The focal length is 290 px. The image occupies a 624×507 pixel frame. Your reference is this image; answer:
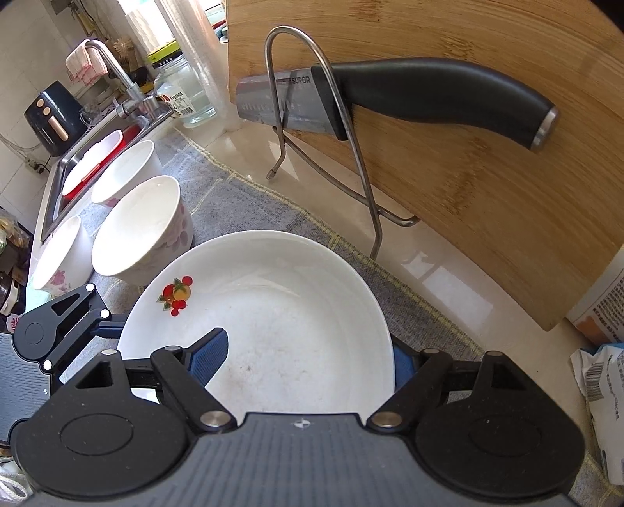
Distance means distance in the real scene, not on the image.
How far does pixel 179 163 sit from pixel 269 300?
0.930 feet

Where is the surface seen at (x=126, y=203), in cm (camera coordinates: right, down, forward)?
(-18.2, -6.6, 25.8)

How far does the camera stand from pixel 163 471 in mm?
39

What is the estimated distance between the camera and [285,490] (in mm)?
37

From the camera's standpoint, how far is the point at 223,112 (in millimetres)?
343

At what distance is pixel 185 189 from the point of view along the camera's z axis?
311mm

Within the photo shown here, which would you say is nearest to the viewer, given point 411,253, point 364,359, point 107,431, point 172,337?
point 107,431

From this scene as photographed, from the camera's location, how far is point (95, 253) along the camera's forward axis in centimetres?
22.6

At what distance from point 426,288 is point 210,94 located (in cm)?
34.6

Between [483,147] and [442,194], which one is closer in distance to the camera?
[483,147]

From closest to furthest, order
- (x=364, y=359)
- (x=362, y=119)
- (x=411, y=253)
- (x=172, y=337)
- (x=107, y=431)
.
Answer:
(x=107, y=431) < (x=364, y=359) < (x=362, y=119) < (x=172, y=337) < (x=411, y=253)

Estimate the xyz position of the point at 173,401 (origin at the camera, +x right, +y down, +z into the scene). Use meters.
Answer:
(-0.033, 0.034, 0.063)

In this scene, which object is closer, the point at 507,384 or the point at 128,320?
the point at 507,384

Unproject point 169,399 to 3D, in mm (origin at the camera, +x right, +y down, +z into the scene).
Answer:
(-35, 35, 66)

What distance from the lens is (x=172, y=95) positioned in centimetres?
36.1

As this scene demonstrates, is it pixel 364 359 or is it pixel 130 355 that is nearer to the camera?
pixel 364 359

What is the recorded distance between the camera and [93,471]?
0.033 meters

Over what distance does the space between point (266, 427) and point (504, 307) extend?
0.172 m

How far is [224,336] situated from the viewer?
0.127 meters

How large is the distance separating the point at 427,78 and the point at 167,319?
192 millimetres

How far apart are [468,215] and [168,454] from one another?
0.140m

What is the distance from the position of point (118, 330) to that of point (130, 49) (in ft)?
3.393

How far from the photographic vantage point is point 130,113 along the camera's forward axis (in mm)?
596
